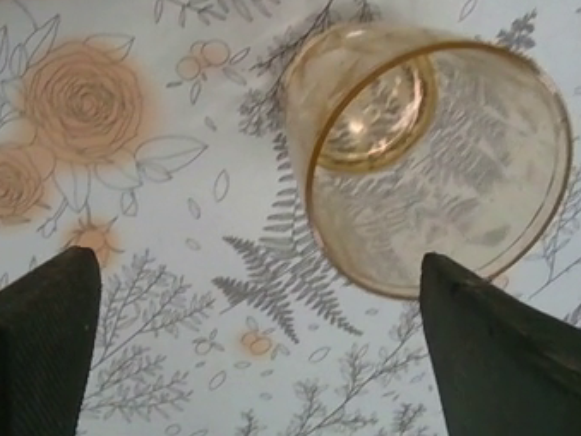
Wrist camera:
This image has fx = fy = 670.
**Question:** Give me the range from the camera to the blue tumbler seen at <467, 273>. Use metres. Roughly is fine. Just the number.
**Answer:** can't see any blue tumbler

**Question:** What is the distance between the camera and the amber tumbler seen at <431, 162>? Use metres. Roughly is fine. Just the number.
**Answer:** 0.26

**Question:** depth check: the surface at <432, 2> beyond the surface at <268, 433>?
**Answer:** no

